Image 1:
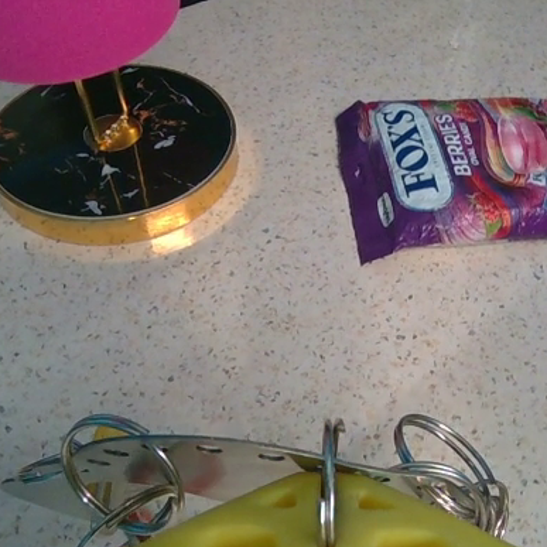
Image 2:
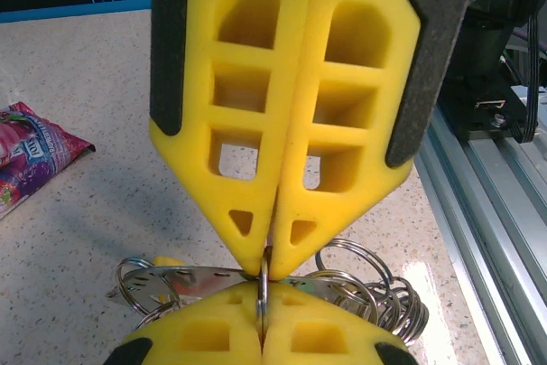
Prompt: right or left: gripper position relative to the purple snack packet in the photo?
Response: right

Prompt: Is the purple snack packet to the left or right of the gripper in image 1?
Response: right

